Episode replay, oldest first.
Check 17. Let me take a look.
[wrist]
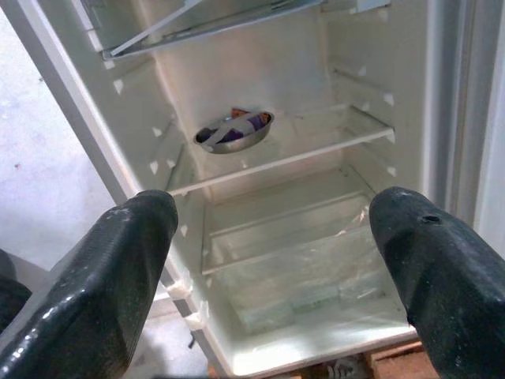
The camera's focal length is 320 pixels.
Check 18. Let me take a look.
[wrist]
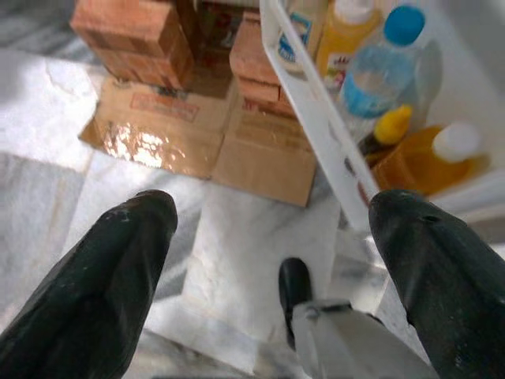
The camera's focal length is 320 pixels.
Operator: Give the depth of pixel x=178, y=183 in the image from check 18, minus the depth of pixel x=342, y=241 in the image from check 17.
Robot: 15 centimetres
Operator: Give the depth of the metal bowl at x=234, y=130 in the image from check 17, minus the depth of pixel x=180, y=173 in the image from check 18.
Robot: -19 centimetres
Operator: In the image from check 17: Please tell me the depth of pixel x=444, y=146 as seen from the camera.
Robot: 41 centimetres
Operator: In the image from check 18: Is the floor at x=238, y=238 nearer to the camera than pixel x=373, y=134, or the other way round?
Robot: Pixel x=373, y=134
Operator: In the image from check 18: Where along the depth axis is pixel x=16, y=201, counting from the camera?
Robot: 81 centimetres
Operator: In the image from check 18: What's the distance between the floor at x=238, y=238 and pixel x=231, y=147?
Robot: 22 centimetres
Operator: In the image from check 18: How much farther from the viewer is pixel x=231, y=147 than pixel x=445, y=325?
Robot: 72 centimetres
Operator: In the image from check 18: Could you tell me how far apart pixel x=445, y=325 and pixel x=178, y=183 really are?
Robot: 75 centimetres
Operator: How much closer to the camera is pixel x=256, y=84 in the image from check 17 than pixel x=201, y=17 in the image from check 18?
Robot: 16 centimetres
